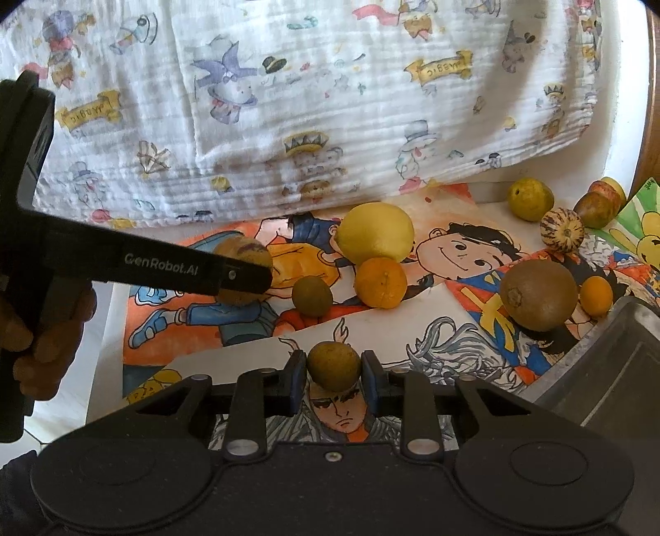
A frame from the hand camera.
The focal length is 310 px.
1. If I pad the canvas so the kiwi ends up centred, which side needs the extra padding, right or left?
right
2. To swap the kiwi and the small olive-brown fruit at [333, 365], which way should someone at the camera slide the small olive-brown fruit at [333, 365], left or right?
right
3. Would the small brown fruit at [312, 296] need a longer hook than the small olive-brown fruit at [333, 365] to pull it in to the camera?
yes
